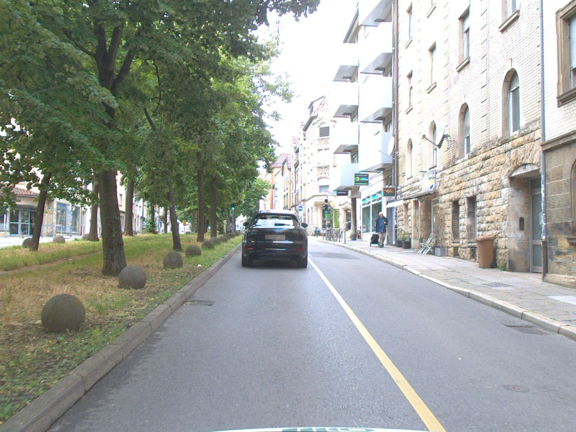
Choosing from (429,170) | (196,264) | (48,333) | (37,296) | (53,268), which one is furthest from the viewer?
(429,170)

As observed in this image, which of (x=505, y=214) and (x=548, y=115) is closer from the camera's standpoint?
(x=548, y=115)

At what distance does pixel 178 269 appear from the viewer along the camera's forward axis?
1411 cm

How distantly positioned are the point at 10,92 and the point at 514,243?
529 inches

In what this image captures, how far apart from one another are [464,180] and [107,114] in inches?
529

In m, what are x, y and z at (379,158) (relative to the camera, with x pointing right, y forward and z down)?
(5.01, 31.63, -3.00)

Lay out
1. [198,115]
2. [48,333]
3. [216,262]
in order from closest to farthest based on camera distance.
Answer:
[48,333], [198,115], [216,262]

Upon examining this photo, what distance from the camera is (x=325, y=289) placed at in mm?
12170

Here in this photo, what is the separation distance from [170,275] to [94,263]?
318 centimetres

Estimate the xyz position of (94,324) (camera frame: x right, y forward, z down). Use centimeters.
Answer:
(-244, 736, 130)

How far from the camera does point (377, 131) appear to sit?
37.1 m

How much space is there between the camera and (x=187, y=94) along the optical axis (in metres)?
13.3

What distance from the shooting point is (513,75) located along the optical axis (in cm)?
1709

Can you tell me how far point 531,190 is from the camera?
16749 millimetres

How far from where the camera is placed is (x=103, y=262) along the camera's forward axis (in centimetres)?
1489

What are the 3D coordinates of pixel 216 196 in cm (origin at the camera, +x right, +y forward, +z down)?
(-423, 3439, -111)

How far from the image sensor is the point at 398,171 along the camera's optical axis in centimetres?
3124

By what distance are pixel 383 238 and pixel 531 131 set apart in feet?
50.3

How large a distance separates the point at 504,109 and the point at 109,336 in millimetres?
14442

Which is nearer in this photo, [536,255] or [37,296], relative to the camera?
[37,296]

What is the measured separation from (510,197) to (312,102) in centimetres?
6134

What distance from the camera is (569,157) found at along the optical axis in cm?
1302

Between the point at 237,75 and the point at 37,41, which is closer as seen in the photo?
the point at 37,41
